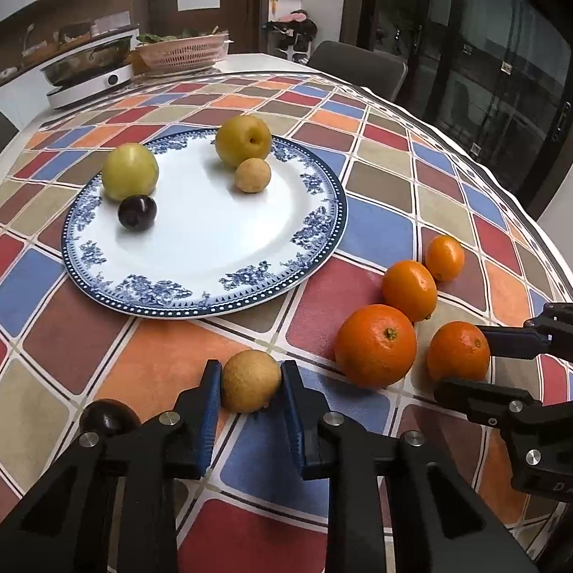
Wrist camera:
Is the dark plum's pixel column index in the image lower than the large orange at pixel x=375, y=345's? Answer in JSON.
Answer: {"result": "yes"}
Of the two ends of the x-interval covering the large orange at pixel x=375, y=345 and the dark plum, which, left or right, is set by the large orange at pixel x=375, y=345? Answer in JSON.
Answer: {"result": "right"}
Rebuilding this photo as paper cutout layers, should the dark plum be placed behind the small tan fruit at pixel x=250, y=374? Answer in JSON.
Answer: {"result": "yes"}
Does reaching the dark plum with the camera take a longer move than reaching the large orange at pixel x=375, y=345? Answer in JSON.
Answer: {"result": "yes"}
